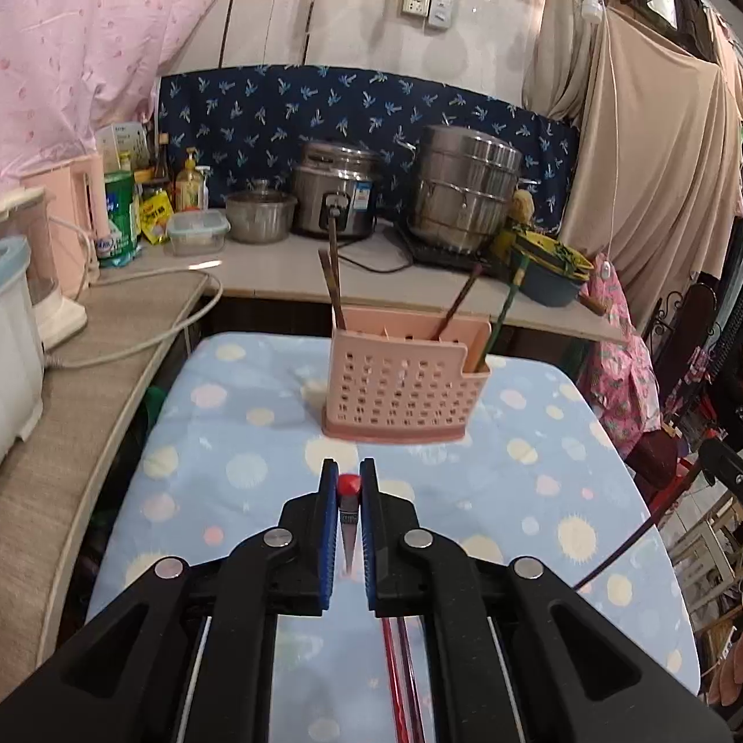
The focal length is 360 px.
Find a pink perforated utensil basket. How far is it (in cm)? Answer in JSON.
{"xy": [397, 388], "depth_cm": 37.8}
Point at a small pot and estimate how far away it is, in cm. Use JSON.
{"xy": [259, 215], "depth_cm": 77.1}
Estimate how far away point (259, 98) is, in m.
0.833
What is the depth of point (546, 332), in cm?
87.2
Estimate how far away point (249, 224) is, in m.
0.785
